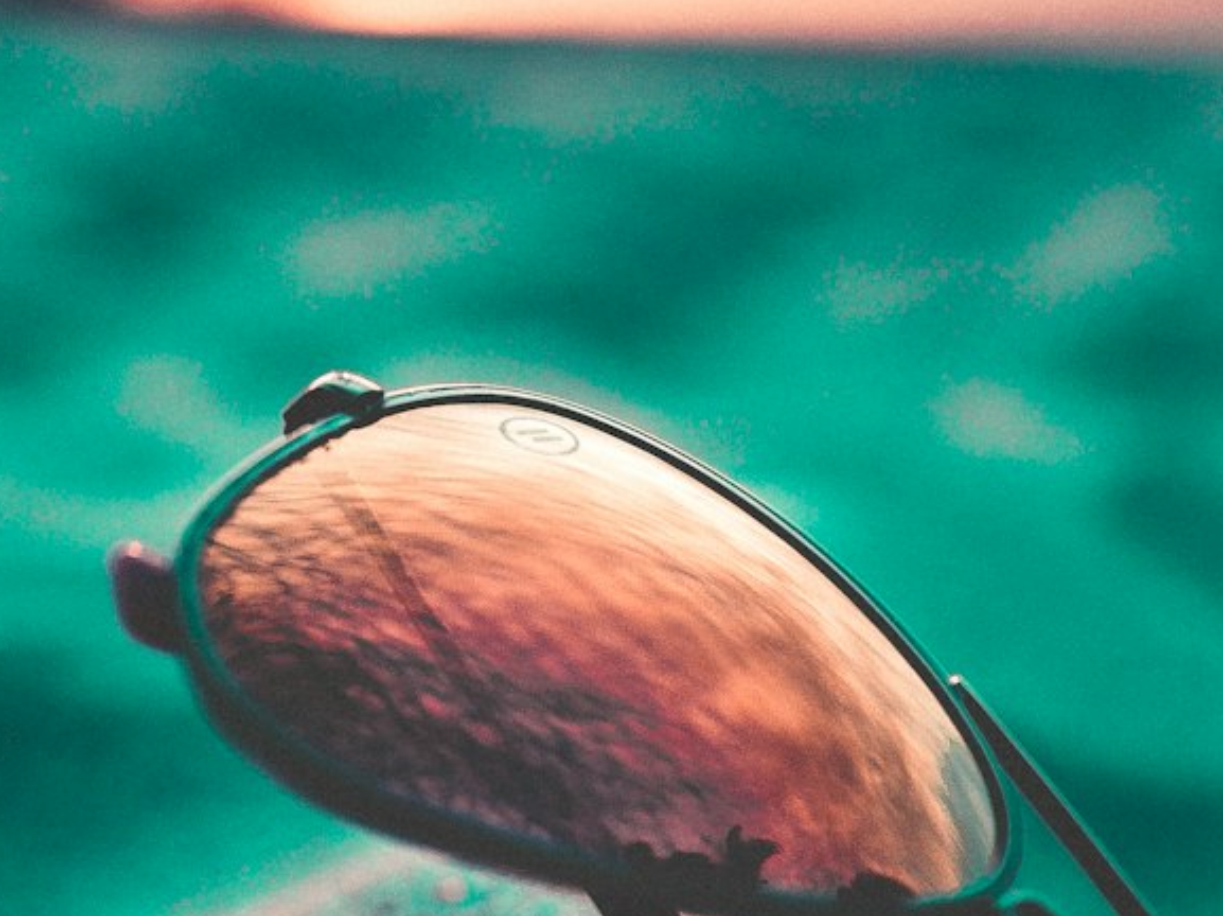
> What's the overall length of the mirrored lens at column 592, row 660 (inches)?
2.4 in
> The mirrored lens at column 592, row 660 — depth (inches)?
6.5 in
